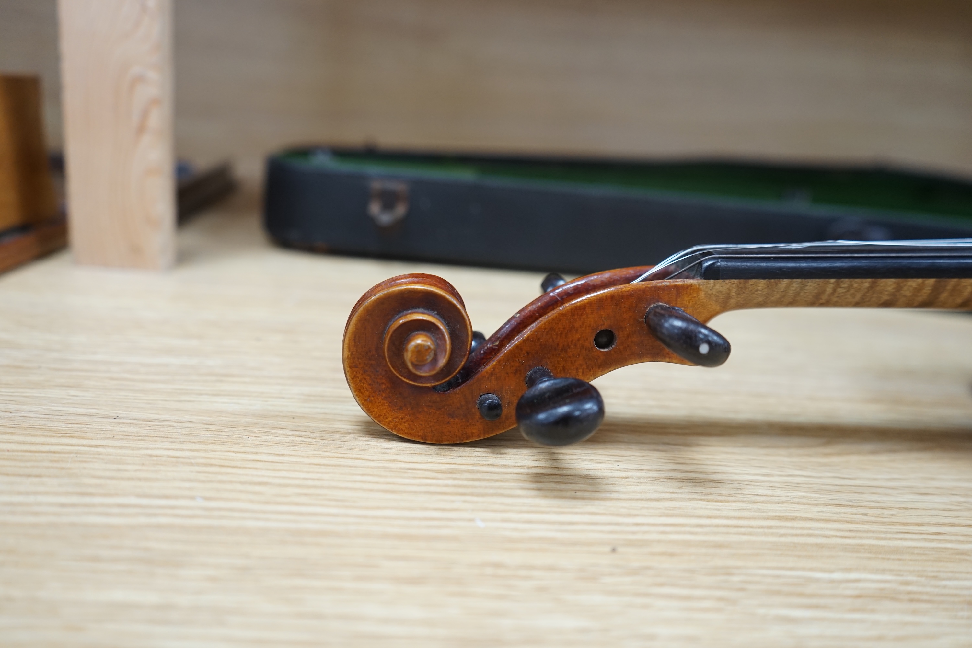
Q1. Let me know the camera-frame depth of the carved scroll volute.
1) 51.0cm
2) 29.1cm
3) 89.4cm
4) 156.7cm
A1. 2) 29.1cm

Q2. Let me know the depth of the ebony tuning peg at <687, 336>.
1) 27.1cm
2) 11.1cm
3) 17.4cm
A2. 1) 27.1cm

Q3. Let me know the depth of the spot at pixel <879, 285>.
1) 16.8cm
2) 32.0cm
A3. 2) 32.0cm

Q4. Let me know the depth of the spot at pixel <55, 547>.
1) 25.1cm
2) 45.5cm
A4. 1) 25.1cm

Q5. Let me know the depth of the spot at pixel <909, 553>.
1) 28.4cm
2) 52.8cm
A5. 1) 28.4cm

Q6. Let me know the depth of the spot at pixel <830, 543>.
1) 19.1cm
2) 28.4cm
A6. 2) 28.4cm

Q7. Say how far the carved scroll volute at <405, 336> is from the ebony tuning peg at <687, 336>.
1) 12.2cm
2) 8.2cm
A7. 2) 8.2cm

